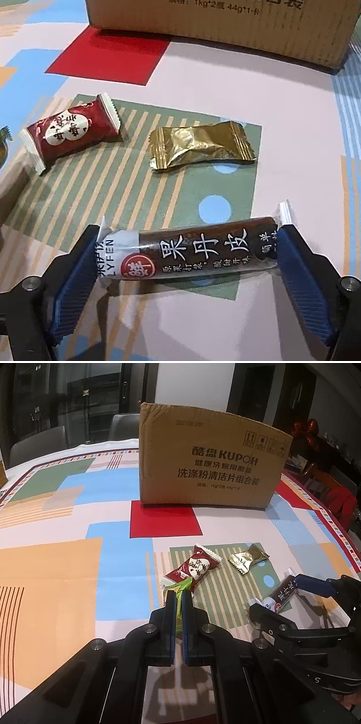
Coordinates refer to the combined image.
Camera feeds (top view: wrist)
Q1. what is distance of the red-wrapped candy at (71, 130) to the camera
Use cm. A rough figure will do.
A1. approx. 15 cm

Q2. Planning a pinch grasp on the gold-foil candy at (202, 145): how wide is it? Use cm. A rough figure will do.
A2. approx. 2 cm

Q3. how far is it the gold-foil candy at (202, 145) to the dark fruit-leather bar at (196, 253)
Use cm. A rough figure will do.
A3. approx. 6 cm

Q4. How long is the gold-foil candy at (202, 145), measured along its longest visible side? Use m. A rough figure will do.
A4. approx. 0.06 m

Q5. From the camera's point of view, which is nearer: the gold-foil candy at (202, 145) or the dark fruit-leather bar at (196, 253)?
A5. the dark fruit-leather bar

